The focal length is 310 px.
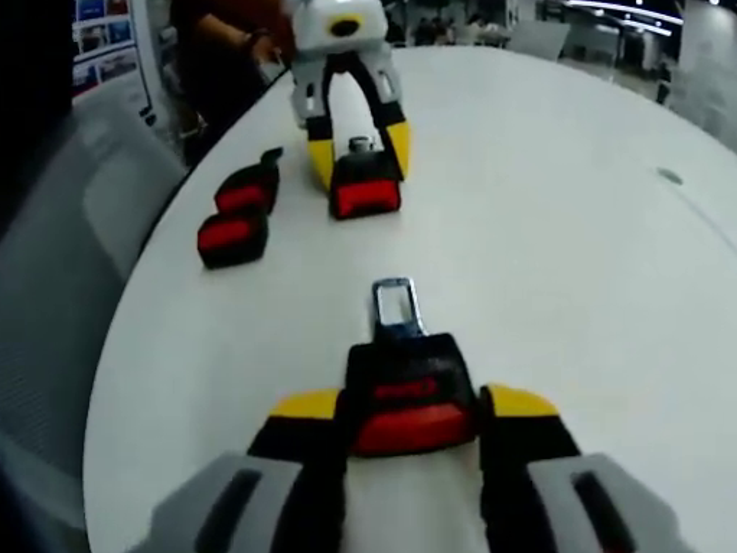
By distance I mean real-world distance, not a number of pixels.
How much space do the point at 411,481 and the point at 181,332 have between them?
0.527 feet

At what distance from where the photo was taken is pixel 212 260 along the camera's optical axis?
0.648ft

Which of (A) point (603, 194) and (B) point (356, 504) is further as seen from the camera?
(A) point (603, 194)

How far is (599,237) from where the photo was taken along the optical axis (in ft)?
0.568

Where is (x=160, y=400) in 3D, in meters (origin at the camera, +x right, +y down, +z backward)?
(-0.123, 0.073, -0.137)

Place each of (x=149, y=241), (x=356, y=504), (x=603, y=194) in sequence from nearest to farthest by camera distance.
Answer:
(x=356, y=504) → (x=603, y=194) → (x=149, y=241)

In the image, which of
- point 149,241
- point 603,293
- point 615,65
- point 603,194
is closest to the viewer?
point 603,293

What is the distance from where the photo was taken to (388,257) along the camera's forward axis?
19.0 centimetres

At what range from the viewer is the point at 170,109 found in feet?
5.103

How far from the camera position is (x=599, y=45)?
292.1 centimetres

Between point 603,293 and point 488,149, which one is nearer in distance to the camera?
point 603,293

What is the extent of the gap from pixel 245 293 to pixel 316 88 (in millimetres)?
176

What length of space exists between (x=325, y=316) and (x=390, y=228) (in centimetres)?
8.0

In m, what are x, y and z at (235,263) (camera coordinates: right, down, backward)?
(-0.095, -0.008, -0.204)

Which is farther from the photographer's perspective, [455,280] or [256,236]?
[256,236]

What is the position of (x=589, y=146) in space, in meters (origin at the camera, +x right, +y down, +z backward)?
(0.270, -0.160, -0.279)

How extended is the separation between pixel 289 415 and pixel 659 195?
1.193 feet

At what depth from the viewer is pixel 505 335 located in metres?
0.139

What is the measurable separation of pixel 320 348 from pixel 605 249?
0.643ft

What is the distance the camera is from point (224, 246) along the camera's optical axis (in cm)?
19.3

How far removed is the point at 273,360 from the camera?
15.0cm

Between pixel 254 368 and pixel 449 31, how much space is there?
6.301 metres

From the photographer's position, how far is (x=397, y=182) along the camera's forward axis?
0.206 meters
